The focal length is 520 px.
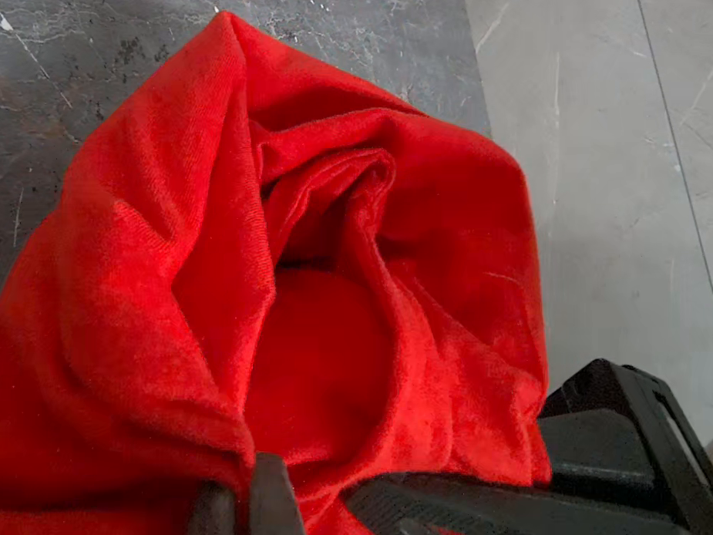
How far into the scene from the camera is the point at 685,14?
0.661 m

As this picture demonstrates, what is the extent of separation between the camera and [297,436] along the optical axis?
13.3 cm

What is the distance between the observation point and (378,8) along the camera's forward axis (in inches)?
18.09

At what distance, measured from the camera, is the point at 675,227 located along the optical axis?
2.271 feet

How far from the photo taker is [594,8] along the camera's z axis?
0.702 m

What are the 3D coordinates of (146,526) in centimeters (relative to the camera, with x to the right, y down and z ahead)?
(-3.6, 4.1, 8.7)

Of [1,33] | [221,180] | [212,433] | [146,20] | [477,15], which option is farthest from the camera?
[477,15]

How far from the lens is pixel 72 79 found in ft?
0.595

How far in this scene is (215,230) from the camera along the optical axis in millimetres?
119

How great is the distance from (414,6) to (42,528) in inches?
21.83

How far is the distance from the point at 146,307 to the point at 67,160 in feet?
0.385

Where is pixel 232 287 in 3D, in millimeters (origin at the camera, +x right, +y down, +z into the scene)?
(-28, 4, 112)

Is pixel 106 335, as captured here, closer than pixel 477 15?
Yes

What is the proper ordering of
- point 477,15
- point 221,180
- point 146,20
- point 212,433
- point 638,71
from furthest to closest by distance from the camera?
point 477,15 → point 638,71 → point 146,20 → point 221,180 → point 212,433

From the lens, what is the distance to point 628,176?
0.708m

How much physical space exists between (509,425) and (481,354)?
18mm

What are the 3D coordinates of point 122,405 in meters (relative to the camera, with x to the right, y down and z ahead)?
(-0.041, 0.023, 0.088)

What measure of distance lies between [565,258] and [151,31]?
0.643 metres

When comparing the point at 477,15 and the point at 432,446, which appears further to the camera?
the point at 477,15

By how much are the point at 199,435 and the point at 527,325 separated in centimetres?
11.6

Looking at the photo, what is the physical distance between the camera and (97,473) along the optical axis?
9.1 centimetres

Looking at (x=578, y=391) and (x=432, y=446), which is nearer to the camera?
(x=432, y=446)
